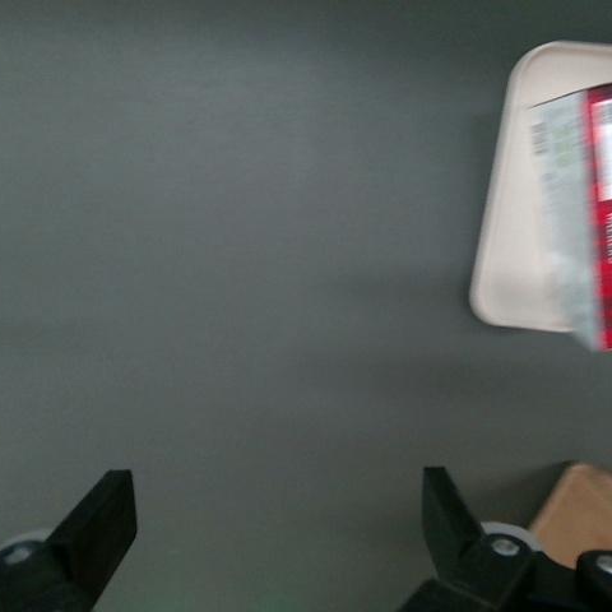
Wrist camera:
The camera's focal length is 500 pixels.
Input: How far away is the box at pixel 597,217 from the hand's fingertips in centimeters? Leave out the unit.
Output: 34.6
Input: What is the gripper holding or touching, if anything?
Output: Nothing that can be seen
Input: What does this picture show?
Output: A plain grey surface is seen from above with a few objects along the right side and black gripper fingers at the bottom.
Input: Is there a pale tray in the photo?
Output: Yes, there is a pale tray in the photo.
